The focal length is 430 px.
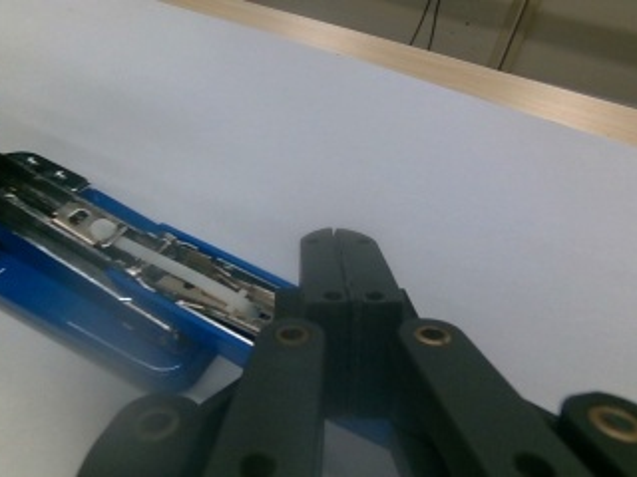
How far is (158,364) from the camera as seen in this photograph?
5.01 inches

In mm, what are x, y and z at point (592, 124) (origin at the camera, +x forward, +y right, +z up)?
(316, 194, 81)

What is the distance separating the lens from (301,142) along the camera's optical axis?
23.4 centimetres

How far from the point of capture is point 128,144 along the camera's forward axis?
0.219 meters

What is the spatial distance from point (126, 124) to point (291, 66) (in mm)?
119

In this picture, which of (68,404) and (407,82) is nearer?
(68,404)

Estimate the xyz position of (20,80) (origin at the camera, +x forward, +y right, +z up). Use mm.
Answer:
(253, -182, 97)

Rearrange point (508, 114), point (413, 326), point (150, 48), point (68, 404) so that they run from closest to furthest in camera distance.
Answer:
1. point (413, 326)
2. point (68, 404)
3. point (508, 114)
4. point (150, 48)

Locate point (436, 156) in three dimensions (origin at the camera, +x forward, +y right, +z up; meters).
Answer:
(0.236, 0.063, 0.044)

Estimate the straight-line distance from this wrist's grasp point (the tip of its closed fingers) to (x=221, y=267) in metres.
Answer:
0.036

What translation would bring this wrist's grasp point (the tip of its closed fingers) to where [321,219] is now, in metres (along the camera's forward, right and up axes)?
(0.082, -0.002, 0.015)

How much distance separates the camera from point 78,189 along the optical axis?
169mm

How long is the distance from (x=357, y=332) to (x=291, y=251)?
4.07 inches

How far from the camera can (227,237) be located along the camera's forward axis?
18.1 cm

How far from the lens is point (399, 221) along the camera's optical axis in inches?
7.77

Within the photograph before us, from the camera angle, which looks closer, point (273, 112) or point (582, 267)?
point (582, 267)

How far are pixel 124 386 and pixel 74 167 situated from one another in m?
0.121

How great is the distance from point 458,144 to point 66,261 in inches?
7.99

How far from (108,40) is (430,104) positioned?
0.752 feet

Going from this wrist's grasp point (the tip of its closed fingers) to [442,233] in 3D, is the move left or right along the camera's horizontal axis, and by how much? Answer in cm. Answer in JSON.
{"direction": "right", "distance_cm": 5.2}

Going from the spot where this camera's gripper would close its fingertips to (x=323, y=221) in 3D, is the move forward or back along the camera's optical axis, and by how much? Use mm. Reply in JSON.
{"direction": "forward", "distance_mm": 81}

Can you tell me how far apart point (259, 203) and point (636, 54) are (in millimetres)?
1385

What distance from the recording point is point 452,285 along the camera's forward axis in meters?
0.175

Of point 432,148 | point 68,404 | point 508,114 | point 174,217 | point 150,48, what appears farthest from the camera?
point 150,48

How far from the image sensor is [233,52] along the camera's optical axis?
11.82 inches

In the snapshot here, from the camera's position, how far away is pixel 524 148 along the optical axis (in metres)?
0.248
